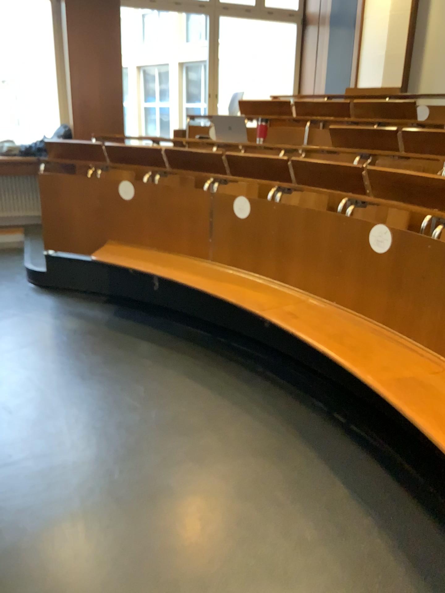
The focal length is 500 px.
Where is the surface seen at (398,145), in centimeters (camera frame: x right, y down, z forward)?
(118, -96, 331)

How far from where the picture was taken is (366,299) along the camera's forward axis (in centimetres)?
258

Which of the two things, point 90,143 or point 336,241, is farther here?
point 90,143

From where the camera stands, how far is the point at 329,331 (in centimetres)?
249

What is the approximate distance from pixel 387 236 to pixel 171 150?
1.88m

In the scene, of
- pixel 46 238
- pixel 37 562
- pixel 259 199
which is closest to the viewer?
pixel 37 562

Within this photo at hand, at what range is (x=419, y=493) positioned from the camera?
211cm

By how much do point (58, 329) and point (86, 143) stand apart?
1571 millimetres

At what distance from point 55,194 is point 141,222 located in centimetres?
84

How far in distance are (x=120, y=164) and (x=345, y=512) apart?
3072mm

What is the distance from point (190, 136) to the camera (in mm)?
4355

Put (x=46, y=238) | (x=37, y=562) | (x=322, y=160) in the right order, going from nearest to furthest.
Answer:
(x=37, y=562)
(x=322, y=160)
(x=46, y=238)

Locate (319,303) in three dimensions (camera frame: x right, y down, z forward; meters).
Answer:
(0.56, 0.08, 2.82)

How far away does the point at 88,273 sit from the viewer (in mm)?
4223

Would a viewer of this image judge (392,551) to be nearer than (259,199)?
Yes

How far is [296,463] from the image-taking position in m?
2.26

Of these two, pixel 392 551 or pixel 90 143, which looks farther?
pixel 90 143

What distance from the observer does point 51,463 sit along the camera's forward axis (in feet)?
7.23

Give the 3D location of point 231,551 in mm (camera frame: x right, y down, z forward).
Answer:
(37, 939, 1792)

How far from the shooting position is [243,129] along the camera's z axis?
167 inches

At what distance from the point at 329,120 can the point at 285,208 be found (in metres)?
1.83

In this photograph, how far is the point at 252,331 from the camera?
3.46 metres

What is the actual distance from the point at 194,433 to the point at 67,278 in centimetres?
237
